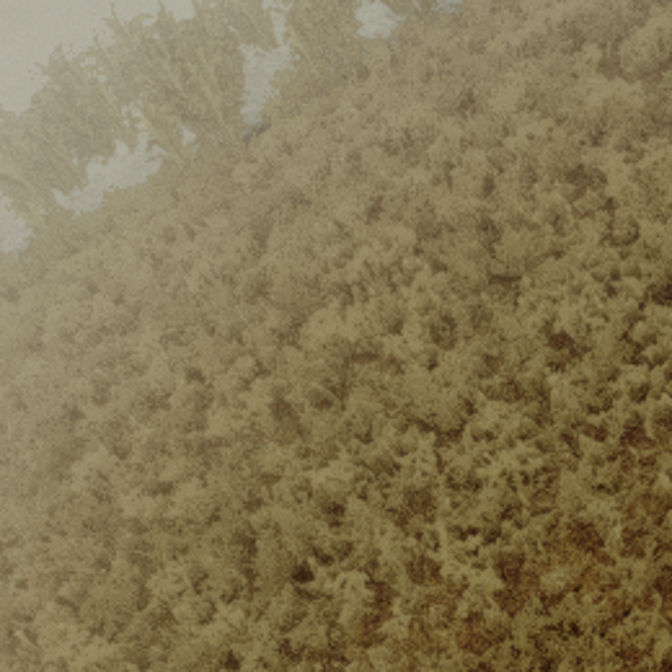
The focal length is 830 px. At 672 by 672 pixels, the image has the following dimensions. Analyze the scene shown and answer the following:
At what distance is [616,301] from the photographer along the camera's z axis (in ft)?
27.5

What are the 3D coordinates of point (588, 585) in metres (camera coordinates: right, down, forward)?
(2.21, 2.19, 7.06)

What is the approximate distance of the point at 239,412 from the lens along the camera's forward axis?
10.0m

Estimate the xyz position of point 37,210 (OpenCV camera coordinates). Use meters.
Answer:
(-4.89, -2.03, 13.96)

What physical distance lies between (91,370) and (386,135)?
211 inches

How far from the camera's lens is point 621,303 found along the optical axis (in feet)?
27.3

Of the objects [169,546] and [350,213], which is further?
[350,213]

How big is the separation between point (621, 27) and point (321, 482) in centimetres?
739

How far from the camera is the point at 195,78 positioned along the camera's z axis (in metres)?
12.9

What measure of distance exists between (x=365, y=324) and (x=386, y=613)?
335 cm

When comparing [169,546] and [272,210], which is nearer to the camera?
[169,546]

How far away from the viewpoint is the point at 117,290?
1273 centimetres

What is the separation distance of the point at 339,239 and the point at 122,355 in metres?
3.54

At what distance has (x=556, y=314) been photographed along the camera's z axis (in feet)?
28.7

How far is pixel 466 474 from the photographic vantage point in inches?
317

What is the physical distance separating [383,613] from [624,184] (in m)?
5.40

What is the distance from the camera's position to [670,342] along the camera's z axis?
7.84m

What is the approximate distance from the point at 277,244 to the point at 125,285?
8.30 feet

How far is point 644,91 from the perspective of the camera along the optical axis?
34.0 ft

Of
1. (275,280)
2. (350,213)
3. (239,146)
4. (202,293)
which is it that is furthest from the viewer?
(239,146)

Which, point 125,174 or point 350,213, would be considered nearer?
point 350,213

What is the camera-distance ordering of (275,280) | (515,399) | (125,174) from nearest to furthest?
(515,399), (275,280), (125,174)

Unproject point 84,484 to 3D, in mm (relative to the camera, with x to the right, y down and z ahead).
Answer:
(-3006, 1801, 9955)
